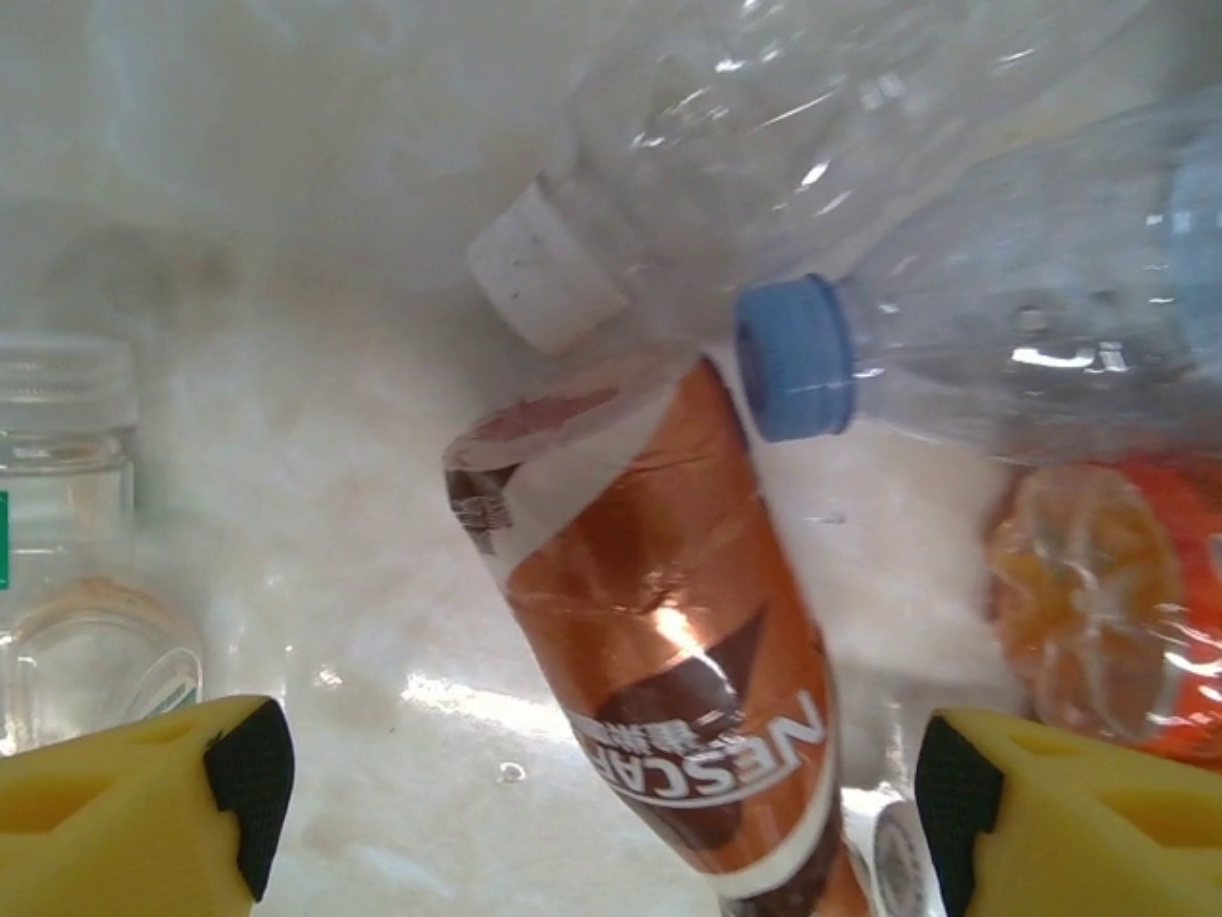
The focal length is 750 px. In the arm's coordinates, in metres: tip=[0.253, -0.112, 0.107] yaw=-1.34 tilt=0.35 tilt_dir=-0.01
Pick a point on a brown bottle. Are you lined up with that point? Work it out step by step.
Brown bottle: at (659, 669)
Spot straight below the gripper: (586, 645)
Gap right in the picture ≈ 0.012 m
Gap up in the picture ≈ -0.004 m
Picture right, in the arm's axes = (cos(yaw), sin(yaw)) = (cos(-1.34), sin(-1.34)) = (0.229, -0.973)
Picture up, in the arm's axes = (-sin(yaw), cos(yaw)) = (0.973, 0.229)
Move = gap right × picture right + gap up × picture up = 0.012 × (0.229, -0.973) + (-0.004) × (0.973, 0.229) = (-0.001, -0.013) m
New position = tip + move = (0.253, -0.112) + (-0.001, -0.013) = (0.252, -0.125) m
Length of the move = √((-0.001)² + (-0.013)²) = 0.013 m
Lined up (within 0.02 m)? 0.013 < 0.02, so yes
